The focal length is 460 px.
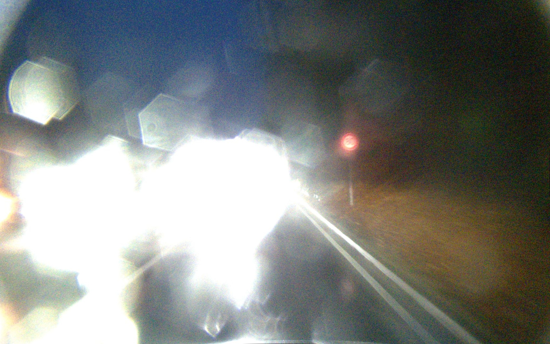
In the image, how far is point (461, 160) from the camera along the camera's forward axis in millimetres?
12504

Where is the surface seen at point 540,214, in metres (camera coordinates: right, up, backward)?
(3.83, -0.63, -6.79)

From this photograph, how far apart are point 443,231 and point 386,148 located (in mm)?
13067

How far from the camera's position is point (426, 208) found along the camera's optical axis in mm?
11217

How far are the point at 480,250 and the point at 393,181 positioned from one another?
31.0ft

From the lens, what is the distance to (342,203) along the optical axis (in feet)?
59.5

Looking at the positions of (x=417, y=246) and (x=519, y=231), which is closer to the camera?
(x=519, y=231)

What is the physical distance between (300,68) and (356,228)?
13666 mm

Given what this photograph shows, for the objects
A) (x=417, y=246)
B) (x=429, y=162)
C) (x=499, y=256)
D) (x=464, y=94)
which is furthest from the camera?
(x=464, y=94)

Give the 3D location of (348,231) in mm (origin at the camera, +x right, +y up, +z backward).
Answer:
(1689, -1456, -11343)

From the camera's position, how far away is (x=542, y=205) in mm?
6931

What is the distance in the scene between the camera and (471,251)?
7.27 meters

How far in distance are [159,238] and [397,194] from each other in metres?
7.75

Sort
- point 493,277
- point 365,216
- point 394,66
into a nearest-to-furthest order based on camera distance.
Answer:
1. point 493,277
2. point 365,216
3. point 394,66

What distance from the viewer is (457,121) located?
1664 cm

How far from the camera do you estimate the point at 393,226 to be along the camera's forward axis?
36.3 feet

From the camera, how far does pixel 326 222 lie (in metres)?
13.8

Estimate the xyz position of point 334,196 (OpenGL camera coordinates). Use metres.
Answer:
(2.49, -1.17, -20.83)

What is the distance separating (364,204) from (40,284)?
11.4 metres

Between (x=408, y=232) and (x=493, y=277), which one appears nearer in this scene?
(x=493, y=277)

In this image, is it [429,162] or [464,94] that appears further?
[464,94]

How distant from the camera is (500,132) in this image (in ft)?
38.9

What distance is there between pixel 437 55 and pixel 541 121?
4.94m
